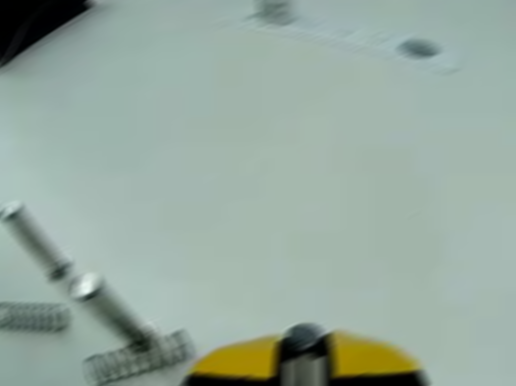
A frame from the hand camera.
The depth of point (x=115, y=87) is 36 cm.
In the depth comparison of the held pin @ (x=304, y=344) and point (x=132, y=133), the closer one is the held pin @ (x=304, y=344).
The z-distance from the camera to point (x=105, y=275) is 21 cm.
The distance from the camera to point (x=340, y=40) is 37 cm.
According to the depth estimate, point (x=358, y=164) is 24 cm from the camera.
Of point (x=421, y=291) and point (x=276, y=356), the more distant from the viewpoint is point (x=421, y=291).
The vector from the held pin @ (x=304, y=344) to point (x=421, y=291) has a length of 10 cm.
